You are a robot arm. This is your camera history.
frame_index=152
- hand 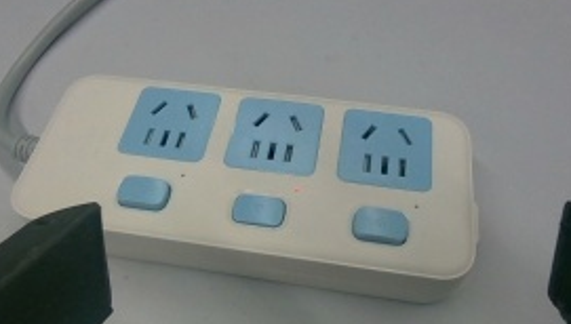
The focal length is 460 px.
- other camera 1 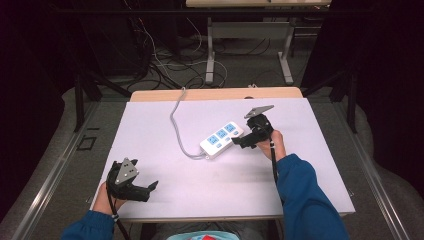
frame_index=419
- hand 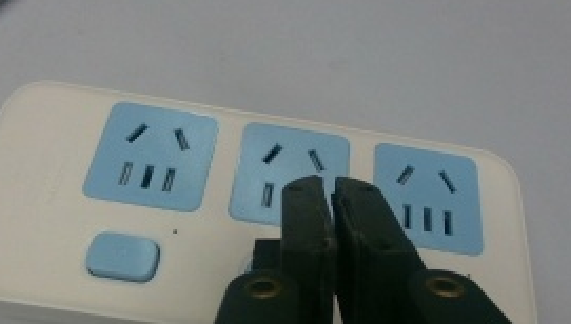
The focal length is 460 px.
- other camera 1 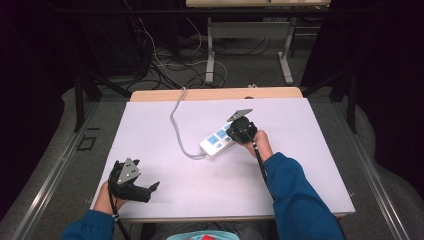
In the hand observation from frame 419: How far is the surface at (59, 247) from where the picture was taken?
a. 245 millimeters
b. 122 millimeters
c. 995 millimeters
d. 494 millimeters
b.
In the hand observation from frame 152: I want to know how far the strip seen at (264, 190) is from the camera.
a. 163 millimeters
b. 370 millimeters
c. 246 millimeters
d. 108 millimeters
a.
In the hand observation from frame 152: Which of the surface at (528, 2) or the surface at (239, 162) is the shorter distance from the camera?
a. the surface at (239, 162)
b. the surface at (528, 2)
a.
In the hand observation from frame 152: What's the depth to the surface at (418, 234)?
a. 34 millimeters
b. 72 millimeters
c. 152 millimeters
c.
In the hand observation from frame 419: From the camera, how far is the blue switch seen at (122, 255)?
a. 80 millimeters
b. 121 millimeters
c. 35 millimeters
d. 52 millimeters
b.
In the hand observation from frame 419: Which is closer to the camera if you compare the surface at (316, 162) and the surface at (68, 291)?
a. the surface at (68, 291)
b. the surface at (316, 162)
a.
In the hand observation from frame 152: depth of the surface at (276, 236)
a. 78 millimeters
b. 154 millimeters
b.
